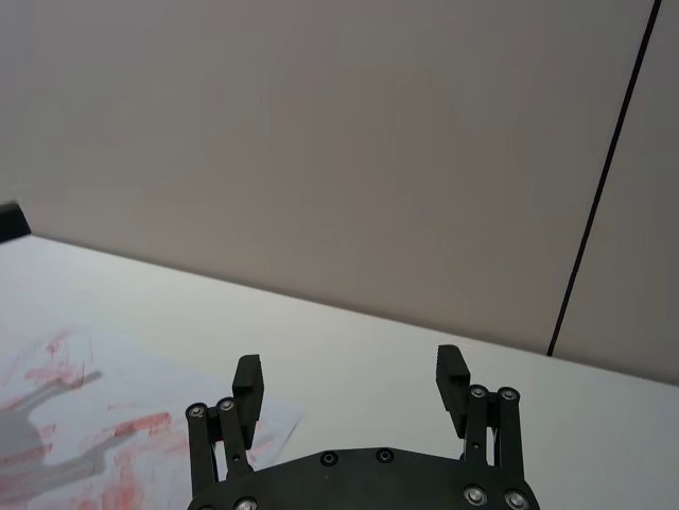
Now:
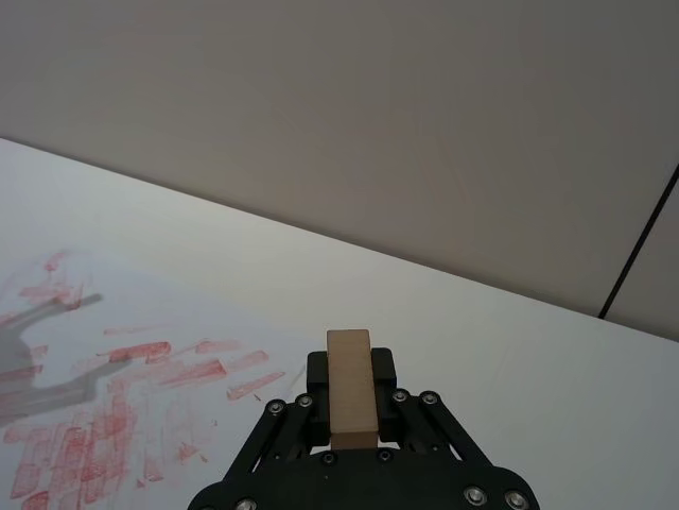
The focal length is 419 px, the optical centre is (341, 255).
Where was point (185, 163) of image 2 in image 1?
[173, 239]
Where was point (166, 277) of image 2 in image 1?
[161, 351]
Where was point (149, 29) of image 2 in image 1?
[139, 126]
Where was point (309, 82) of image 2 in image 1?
[284, 167]
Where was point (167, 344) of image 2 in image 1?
[167, 415]
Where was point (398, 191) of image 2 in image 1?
[368, 257]
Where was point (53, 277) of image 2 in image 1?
[56, 358]
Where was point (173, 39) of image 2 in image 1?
[161, 134]
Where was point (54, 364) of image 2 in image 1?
[63, 442]
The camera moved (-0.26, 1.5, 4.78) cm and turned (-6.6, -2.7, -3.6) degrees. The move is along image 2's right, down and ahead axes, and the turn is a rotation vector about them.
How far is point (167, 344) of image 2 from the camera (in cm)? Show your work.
Match in image 1: (167, 415)
Lens distortion: small
Corrected for the turn = (167, 415) rotated by (6.6, 2.7, 3.6) degrees = (188, 350)
Parallax in x = 188 - 167 = 21 px
Pixels from centre = 188 - 341 = -153 px
Depth = (focal length · move right - pixels from centre · move ahead) / parallax = (419 · (-0.26) - (-153) · 4.78) / 21 = (-108.94 - (-731.34)) / 21 = 622.4 / 21 = 29.6 cm
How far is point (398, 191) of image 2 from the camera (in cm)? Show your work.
Match in image 1: (368, 257)
Lens distortion: small
Corrected for the turn = (368, 257) rotated by (6.6, 2.7, 3.6) degrees = (389, 211)
Parallax in y = 211 - 191 = 20 px
Pixels from centre = 211 - 255 = -44 px
Depth = (focal length · move down - pixels from centre · move ahead) / parallax = (419 · 1.5 - (-44) · 4.78) / 20 = (628.5 - (-210.32)) / 20 = 838.82 / 20 = 41.9 cm
